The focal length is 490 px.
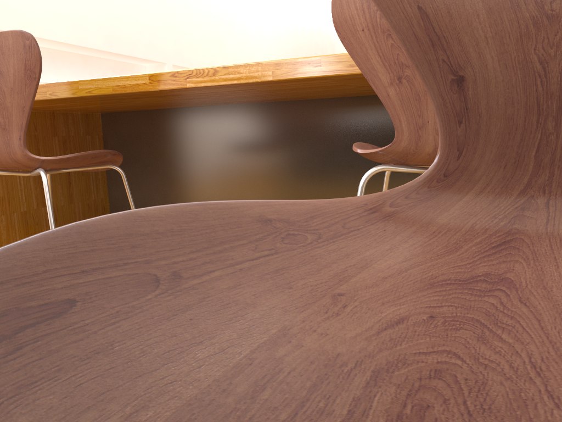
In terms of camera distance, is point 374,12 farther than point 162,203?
No

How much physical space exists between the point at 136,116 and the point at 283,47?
4.80 m

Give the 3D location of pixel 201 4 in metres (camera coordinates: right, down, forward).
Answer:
(-0.76, -1.96, 4.62)

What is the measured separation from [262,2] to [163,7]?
2.19 m

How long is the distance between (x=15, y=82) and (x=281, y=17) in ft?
19.3

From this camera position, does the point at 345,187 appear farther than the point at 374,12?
Yes

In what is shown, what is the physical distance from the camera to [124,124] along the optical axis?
88.6 inches

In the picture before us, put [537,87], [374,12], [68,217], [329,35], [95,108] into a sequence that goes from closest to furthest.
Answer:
[537,87]
[374,12]
[95,108]
[68,217]
[329,35]

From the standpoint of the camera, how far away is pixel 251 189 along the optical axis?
2.07 metres

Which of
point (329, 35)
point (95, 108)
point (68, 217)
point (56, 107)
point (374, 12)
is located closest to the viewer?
point (374, 12)

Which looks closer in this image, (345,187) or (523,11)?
(523,11)

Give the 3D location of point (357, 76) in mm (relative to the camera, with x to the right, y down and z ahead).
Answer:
(181, -321, 1161)

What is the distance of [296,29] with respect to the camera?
23.2 ft

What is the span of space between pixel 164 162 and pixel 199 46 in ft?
9.05

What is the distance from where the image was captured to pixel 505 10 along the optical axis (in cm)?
24

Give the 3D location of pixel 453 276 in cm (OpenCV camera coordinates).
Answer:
(7, 3, 20)

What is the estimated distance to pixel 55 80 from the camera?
10.8 feet

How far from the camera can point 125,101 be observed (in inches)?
65.8

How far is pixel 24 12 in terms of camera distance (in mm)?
2818

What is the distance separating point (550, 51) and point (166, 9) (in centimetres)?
433

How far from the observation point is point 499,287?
0.19 meters

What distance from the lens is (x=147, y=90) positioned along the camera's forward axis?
4.36ft

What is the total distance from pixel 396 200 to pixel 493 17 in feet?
0.34
